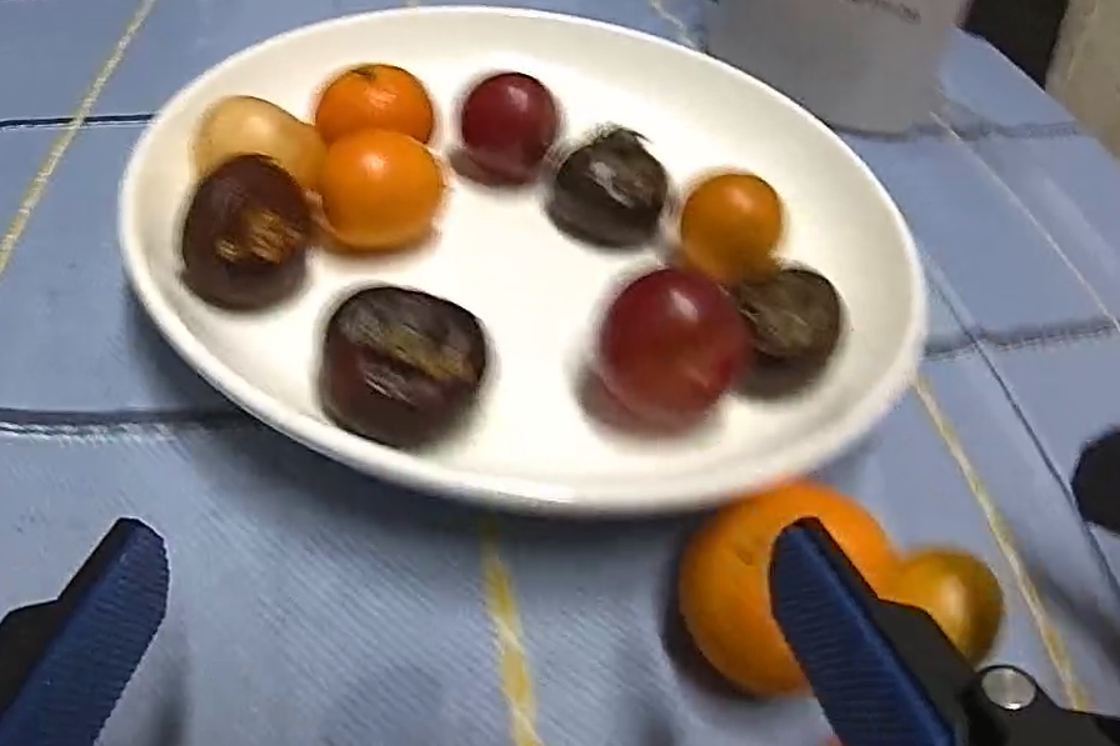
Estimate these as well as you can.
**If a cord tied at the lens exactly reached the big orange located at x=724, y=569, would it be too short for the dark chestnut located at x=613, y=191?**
yes

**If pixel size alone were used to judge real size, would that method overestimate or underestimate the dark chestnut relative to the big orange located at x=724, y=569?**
underestimate

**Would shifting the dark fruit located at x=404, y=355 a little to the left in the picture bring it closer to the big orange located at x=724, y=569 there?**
no

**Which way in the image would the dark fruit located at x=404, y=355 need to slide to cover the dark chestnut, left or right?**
right

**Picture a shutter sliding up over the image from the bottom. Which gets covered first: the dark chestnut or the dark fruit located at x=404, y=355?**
the dark fruit

